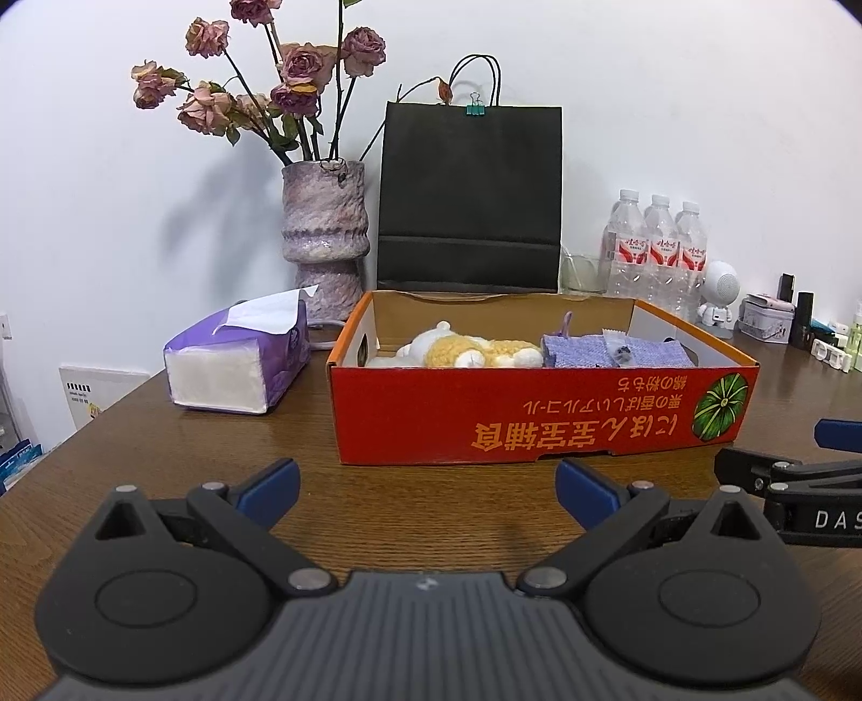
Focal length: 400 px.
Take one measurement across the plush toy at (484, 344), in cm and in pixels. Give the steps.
Real size ≈ 11.0 cm
Edges: (408, 344), (533, 344)
Apparent size = 533 - 408 = 125 px
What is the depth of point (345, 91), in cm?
56.3
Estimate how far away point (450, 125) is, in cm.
49.7
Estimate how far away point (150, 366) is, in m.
0.778
